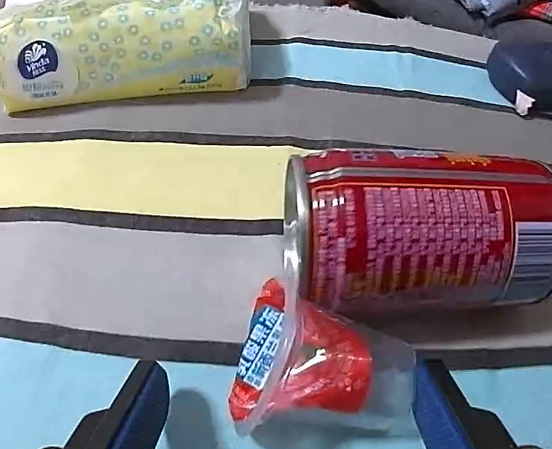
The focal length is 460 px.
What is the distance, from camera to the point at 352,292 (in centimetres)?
11.4

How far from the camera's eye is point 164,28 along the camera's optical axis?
188mm

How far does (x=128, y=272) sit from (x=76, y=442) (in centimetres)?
7.6

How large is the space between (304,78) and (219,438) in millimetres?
182

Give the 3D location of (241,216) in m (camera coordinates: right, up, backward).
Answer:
(-0.012, 0.003, -0.167)

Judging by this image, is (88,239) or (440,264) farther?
(88,239)

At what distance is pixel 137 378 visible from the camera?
0.101m

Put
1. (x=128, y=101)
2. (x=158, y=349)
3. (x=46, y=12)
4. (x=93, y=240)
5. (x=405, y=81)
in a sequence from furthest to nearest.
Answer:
(x=405, y=81), (x=128, y=101), (x=46, y=12), (x=93, y=240), (x=158, y=349)

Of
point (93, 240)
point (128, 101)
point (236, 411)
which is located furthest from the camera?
point (128, 101)

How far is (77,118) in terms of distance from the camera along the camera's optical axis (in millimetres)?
205

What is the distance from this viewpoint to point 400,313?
0.143m

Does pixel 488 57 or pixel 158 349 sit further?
pixel 488 57

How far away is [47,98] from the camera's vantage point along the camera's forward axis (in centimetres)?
20.3

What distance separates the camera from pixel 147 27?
18.7 centimetres

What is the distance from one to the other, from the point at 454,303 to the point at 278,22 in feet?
0.732

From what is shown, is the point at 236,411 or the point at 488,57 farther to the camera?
the point at 488,57

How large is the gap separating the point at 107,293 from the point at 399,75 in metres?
0.191

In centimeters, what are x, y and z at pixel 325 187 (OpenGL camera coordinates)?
(1.2, 0.9, -11.4)

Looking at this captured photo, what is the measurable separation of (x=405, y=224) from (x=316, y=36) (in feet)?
0.641

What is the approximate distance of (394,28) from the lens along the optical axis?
0.278 m

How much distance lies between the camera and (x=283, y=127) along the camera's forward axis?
0.670ft

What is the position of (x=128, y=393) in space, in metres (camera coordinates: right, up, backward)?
(-0.034, -0.037, -0.095)

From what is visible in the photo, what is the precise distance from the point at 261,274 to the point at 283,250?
0.041 ft
